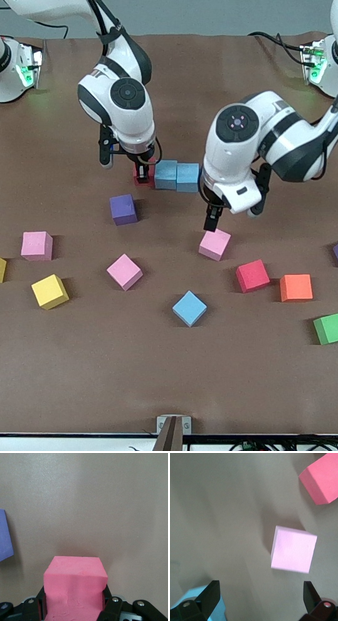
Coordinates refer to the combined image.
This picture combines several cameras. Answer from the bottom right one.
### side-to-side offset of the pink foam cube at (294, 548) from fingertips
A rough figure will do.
Just about 5 centimeters to the right.

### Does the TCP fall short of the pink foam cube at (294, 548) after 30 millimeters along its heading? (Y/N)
Y

